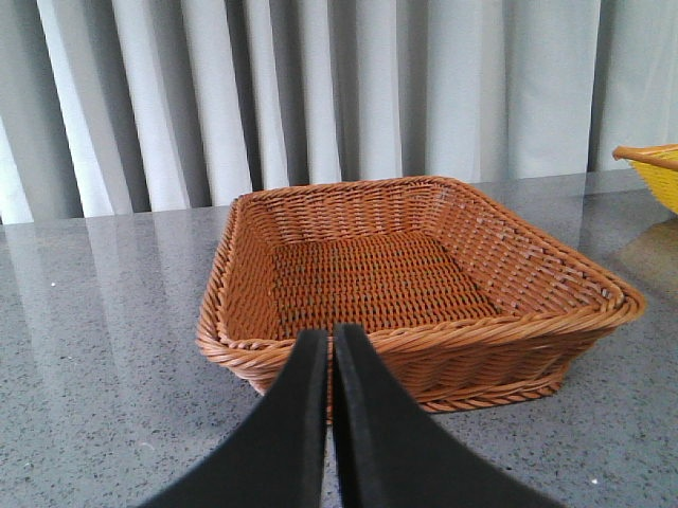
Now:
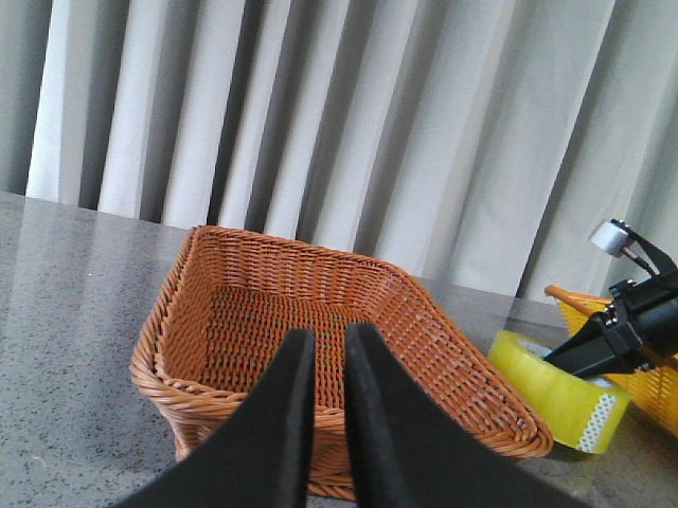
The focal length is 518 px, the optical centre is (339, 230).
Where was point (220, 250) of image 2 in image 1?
[268, 213]
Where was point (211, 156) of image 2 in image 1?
[236, 126]
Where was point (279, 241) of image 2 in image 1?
[321, 188]
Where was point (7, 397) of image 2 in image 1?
[107, 397]
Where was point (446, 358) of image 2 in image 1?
[516, 252]
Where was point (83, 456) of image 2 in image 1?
[185, 432]
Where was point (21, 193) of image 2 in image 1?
[79, 215]
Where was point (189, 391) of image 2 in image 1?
[253, 348]
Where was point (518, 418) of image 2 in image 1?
[602, 289]
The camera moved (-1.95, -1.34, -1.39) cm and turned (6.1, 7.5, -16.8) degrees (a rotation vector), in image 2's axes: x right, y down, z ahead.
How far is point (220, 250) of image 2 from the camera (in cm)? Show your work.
In image 1: (268, 213)
Lens distortion: small
Corrected for the turn = (268, 213) rotated by (-6.1, -7.5, 16.8) degrees = (198, 237)
Shift in x = 198 - 220 = -22 px
Pixels from centre = 198 - 339 = -141 px
Depth = (focal length * move right - pixels from centre * move ahead) / shift = (518 * (-1.95) - (-141) * (-1.39)) / (-22) = (-1010.1 - 195.99) / (-22) = -1206.09 / (-22) = 54.8 cm
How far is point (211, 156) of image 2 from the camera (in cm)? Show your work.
In image 1: (236, 126)
Lens distortion: small
Corrected for the turn = (236, 126) rotated by (-6.1, -7.5, 16.8) degrees = (194, 144)
Shift in x = 194 - 211 = -17 px
Pixels from centre = 194 - 339 = -145 px
Depth = (focal length * move right - pixels from centre * move ahead) / shift = (518 * (-1.95) - (-145) * (-1.39)) / (-17) = (-1010.1 - 201.55) / (-17) = -1211.65 / (-17) = 71.3 cm
